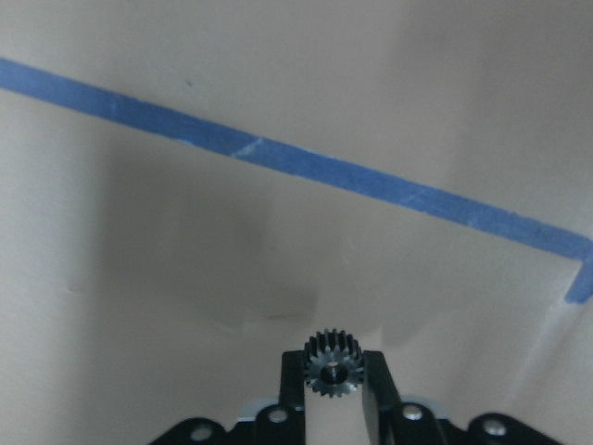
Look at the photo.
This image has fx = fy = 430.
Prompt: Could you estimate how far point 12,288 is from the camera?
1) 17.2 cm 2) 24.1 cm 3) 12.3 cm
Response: 1

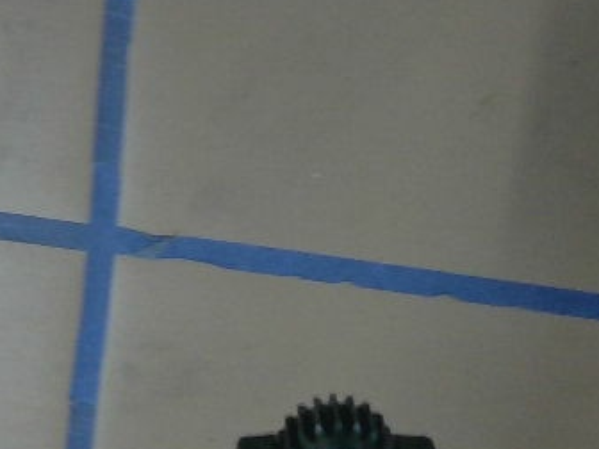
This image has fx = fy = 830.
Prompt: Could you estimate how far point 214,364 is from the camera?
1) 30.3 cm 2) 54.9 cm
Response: 1

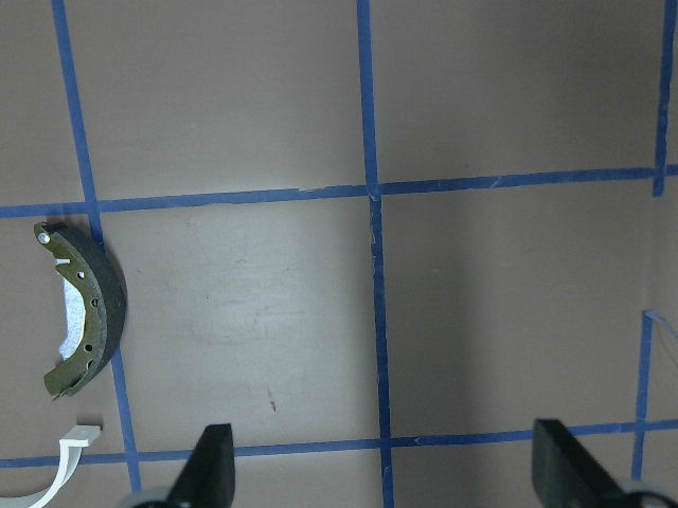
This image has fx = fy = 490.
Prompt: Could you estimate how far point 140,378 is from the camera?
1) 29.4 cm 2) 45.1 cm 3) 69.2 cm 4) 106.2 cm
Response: 2

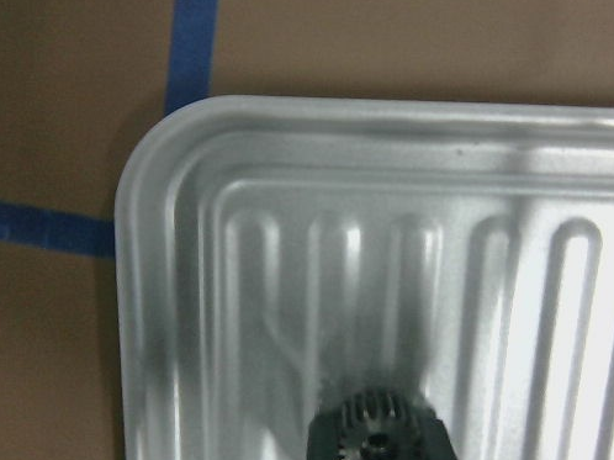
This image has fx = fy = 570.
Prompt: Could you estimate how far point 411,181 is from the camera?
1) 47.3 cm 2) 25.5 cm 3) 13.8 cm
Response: 3

